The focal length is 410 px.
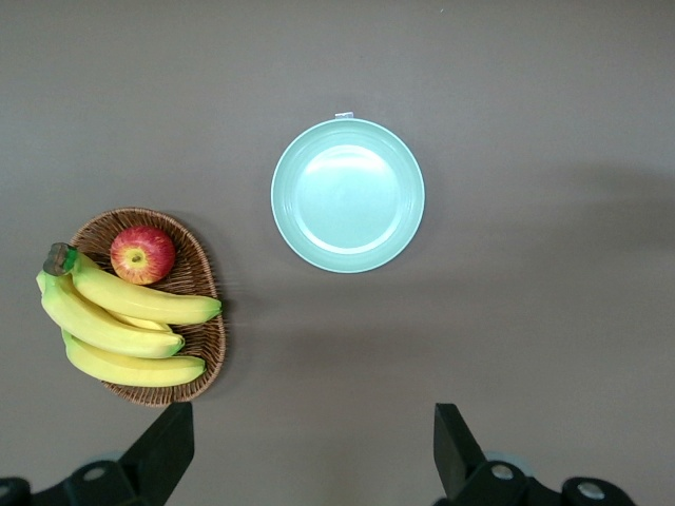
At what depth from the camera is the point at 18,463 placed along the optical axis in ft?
2.05

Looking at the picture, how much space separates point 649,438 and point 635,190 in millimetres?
357

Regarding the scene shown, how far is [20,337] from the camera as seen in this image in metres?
0.59

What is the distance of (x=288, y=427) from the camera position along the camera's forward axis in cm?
59.9

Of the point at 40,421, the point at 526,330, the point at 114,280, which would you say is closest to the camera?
the point at 114,280

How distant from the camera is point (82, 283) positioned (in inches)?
18.94

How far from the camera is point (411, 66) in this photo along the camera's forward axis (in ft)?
1.70

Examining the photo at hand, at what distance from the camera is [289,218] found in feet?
1.76

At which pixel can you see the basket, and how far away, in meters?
(200, 285), 0.549 meters

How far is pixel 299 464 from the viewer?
0.61m

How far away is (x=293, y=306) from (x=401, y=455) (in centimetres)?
27.5

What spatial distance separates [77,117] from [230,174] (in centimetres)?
21.7

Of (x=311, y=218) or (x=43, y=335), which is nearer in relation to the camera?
(x=311, y=218)

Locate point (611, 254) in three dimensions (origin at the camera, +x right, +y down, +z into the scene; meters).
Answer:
(0.365, -0.004, 0.547)

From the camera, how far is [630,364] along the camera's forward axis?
57.0 cm

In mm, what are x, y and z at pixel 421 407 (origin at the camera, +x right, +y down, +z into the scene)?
(116, 216, 588)

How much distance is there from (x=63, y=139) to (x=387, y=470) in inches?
25.70

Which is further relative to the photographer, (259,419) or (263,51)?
(259,419)
